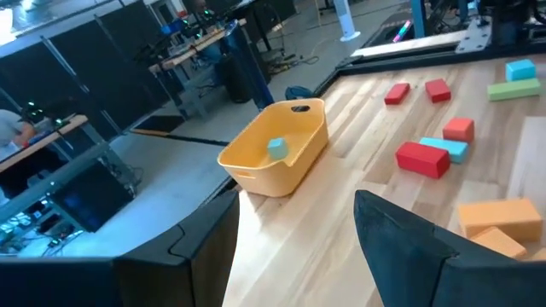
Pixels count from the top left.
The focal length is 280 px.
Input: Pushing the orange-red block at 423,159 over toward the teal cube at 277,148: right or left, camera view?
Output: Left
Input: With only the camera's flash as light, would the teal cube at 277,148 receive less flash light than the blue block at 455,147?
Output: Yes
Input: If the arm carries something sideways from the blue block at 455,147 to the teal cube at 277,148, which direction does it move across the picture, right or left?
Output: Left
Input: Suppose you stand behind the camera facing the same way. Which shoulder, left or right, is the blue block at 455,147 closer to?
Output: Right
